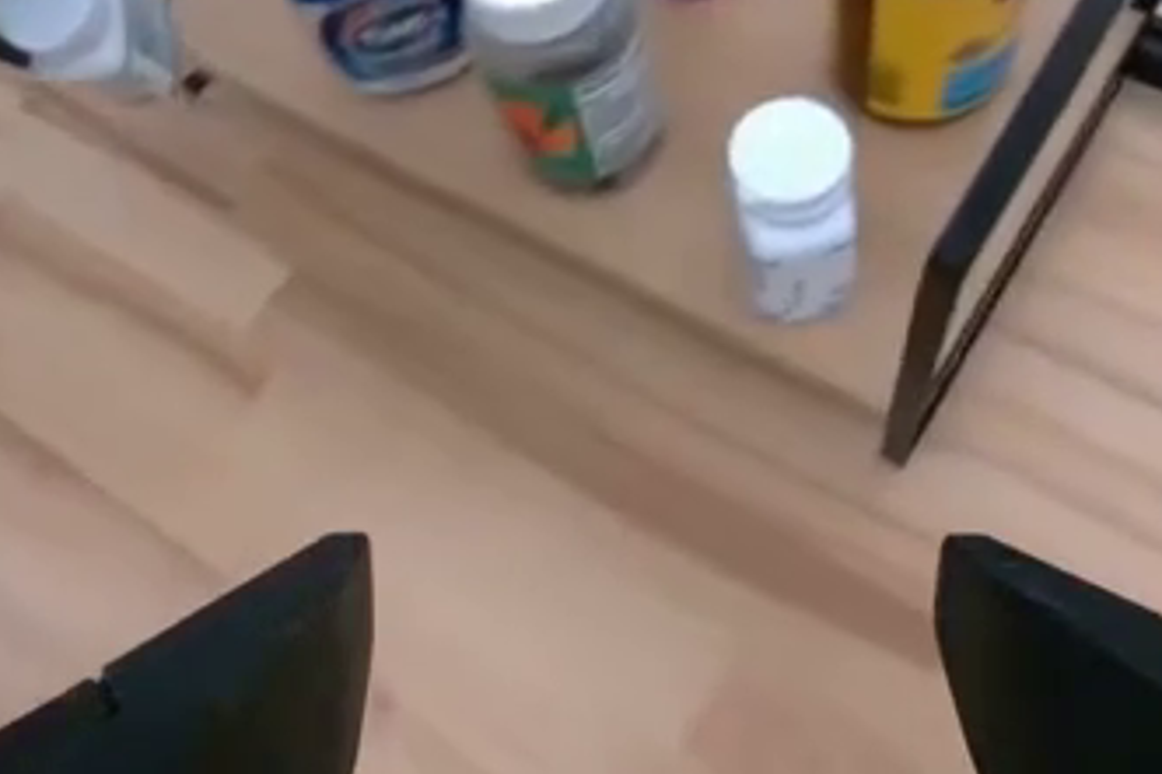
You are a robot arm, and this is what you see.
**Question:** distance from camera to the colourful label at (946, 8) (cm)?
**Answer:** Estimated at 37.7 cm.

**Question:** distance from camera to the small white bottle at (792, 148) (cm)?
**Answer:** Roughly 36.3 cm.

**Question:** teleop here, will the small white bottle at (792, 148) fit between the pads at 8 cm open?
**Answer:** Yes

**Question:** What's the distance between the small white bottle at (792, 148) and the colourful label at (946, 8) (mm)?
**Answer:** About 75 mm.

